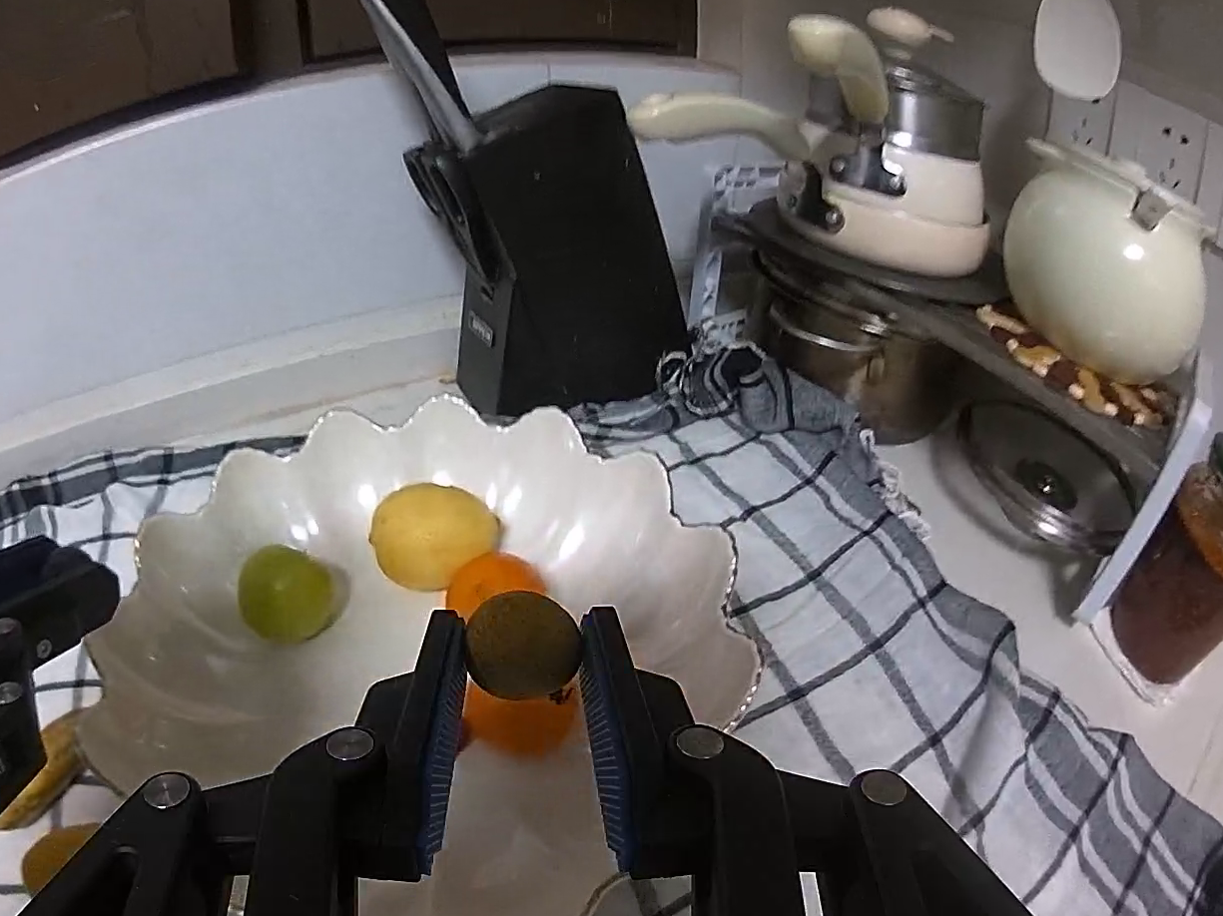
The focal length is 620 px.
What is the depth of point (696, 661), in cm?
23.5
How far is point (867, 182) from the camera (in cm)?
33.2
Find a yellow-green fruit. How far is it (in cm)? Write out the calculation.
Location: (425, 529)
Edge pixels: (382, 568), (473, 496)
Size in the image = sqrt((473 - 382)**2 + (568 - 496)**2) = 116 px
Physical size ~ 5.8 cm
Depth = focal length * physical size / size in the image = 620 * 5.8 / 116 = 31.0 cm
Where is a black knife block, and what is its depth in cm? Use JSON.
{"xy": [570, 299], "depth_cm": 38.7}
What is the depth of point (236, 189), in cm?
37.3
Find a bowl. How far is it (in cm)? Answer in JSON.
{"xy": [199, 695], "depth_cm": 25.0}
